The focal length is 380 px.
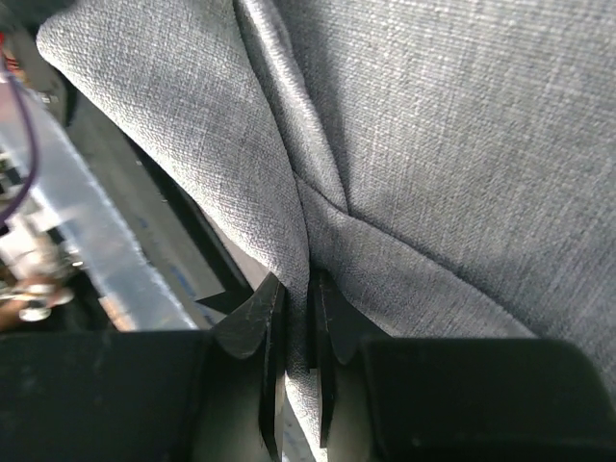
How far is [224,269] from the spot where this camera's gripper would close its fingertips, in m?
0.116

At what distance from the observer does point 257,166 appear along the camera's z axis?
0.116 metres

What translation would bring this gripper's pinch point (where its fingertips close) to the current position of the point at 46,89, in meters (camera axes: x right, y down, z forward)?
(-0.187, -0.120, 0.120)

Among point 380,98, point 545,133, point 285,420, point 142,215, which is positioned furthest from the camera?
point 285,420

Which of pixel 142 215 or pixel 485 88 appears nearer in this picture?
pixel 485 88

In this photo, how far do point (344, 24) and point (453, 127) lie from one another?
3.7cm

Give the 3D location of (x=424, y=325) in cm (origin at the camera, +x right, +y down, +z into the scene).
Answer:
(3.6, 3.0, 11.9)

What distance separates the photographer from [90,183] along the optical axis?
333mm

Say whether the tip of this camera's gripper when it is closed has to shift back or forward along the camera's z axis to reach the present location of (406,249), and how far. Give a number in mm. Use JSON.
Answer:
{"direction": "back", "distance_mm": 37}

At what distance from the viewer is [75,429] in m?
0.029

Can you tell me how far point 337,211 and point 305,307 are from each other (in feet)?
0.112

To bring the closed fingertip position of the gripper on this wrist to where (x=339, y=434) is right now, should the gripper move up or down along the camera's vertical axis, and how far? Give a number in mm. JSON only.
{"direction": "down", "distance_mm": 19}

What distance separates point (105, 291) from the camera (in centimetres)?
62.1

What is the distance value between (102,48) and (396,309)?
116mm

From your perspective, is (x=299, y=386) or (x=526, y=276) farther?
(x=299, y=386)

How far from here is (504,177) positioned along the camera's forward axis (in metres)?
0.083

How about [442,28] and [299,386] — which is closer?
[442,28]

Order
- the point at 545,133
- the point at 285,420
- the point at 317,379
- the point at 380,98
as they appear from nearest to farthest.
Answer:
the point at 545,133, the point at 380,98, the point at 317,379, the point at 285,420

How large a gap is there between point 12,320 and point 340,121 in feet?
2.924

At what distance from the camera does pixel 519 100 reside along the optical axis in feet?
0.243

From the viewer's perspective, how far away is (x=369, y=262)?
124mm

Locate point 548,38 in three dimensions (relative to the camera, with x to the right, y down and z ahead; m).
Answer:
(0.042, -0.034, 0.066)

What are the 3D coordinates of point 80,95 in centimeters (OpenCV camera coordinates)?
(-15.0, -8.8, 24.4)

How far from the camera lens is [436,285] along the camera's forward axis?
0.110m

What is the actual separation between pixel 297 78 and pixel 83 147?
0.252m

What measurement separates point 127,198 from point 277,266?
0.681 ft

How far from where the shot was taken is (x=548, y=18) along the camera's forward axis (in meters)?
0.065
